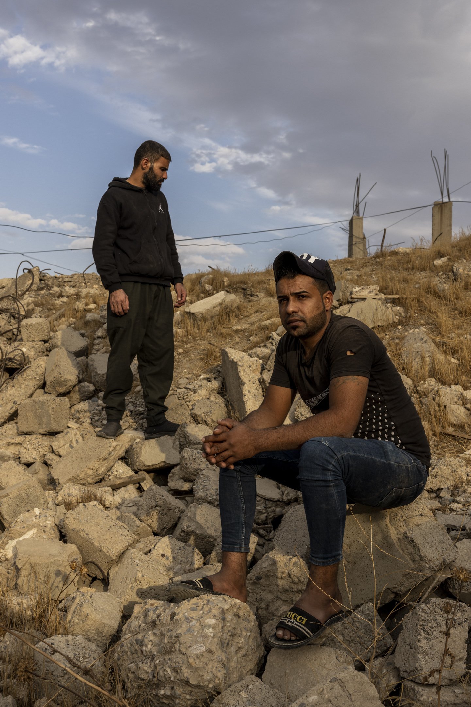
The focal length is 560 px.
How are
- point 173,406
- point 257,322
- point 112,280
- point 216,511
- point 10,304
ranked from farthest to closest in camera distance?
point 10,304
point 257,322
point 173,406
point 112,280
point 216,511

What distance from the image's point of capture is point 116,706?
230cm

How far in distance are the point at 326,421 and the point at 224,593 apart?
96cm

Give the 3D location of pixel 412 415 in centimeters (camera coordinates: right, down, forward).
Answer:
(92, 33, 294)

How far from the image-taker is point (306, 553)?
325 cm

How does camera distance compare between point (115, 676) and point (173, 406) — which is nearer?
point (115, 676)

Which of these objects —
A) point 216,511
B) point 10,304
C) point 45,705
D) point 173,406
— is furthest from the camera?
point 10,304

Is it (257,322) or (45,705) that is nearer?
(45,705)

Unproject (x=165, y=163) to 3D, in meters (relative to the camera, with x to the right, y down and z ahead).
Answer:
(-0.65, -1.76, 5.15)

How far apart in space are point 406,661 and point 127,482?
3.18 meters

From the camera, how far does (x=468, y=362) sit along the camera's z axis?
5.79 m

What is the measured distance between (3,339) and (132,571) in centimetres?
544

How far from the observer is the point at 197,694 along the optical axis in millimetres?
2282

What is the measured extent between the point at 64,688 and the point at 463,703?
5.18ft

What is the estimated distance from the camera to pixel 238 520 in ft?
9.29

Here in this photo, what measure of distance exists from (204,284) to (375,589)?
24.6ft

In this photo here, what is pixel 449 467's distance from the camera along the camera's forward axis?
4302mm

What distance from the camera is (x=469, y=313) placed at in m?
6.85

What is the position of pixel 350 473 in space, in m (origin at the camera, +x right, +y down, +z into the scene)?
(0.53, 0.55, 2.57)

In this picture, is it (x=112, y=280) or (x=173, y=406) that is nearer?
(x=112, y=280)

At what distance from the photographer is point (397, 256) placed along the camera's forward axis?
1018 cm

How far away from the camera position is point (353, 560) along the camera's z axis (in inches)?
120

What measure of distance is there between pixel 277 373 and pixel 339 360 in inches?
22.4
